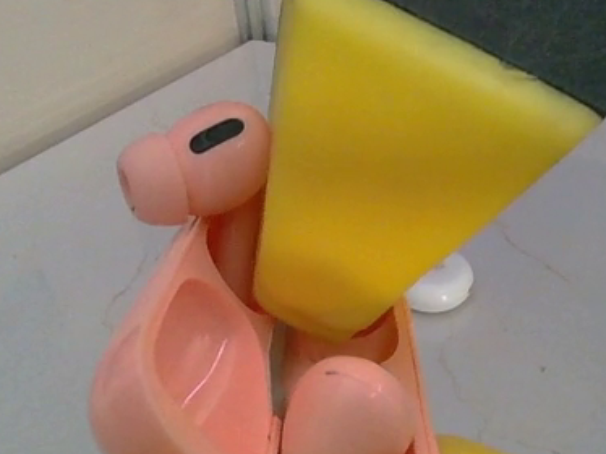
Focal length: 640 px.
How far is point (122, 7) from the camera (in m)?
0.681
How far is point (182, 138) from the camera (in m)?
0.082
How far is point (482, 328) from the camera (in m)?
0.362
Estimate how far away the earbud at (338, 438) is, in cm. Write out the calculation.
Real size: about 1.4 cm
Edge pixels: (282, 429), (407, 450)
Size in pixels = sqrt((407 - 282)^2 + (450 - 429)^2) = 127 px
Distance from the camera = focal length * real size / size in pixels = 640 * 1.4 / 127 = 7.1 cm
